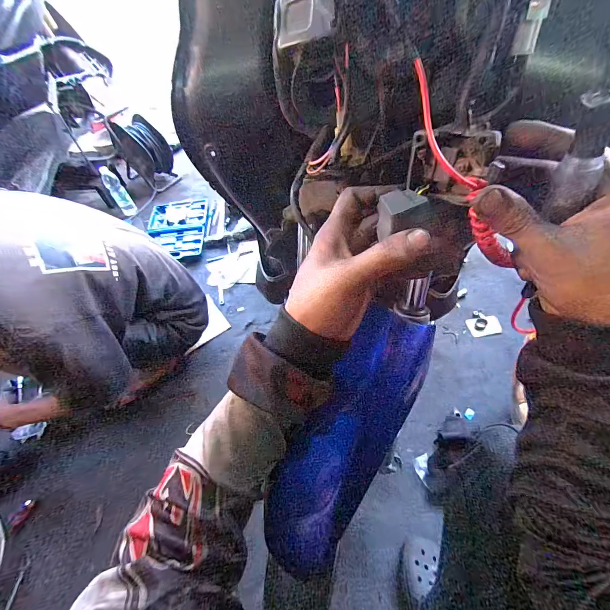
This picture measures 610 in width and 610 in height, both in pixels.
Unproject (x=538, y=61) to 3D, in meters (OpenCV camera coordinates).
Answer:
(0.175, -0.183, 0.234)

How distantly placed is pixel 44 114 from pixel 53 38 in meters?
0.336

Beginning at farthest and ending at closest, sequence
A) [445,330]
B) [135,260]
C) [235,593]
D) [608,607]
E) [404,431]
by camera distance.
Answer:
[445,330], [404,431], [135,260], [235,593], [608,607]

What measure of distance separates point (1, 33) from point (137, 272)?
1.074 m

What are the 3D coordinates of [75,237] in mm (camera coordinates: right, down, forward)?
(-436, -128, 591)

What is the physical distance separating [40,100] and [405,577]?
1784 mm

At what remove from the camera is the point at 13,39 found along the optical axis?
103.4cm

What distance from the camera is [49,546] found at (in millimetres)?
770

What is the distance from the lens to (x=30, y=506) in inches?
30.78

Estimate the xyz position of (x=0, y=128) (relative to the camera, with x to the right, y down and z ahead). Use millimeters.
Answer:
(-1011, -586, 1035)

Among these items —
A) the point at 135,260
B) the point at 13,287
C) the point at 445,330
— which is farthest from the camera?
the point at 445,330

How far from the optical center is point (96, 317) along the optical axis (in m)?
0.633

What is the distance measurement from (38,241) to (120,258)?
0.133 metres

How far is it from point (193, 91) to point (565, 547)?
523 millimetres

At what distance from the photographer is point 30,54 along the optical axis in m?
1.071

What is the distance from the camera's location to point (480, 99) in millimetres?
249

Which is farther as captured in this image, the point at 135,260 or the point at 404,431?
the point at 404,431

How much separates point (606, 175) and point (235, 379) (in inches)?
11.58

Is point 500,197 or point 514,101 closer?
point 500,197

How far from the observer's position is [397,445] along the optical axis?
2.618 ft

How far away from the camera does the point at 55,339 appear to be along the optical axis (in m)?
0.579

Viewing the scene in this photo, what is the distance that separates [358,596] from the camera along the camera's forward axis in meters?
0.622

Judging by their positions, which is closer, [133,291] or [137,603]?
[137,603]
